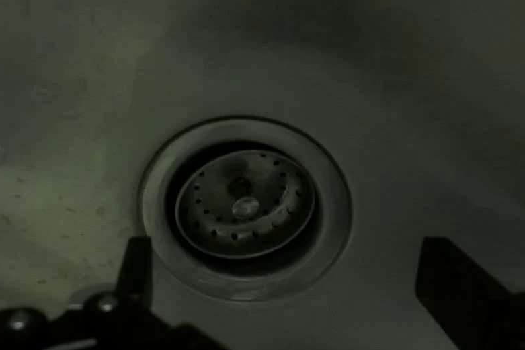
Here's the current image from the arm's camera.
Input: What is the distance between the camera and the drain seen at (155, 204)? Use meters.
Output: ~0.276 m.
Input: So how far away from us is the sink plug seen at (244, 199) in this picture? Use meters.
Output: ~0.281 m.
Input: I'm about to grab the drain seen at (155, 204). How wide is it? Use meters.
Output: ~0.117 m.
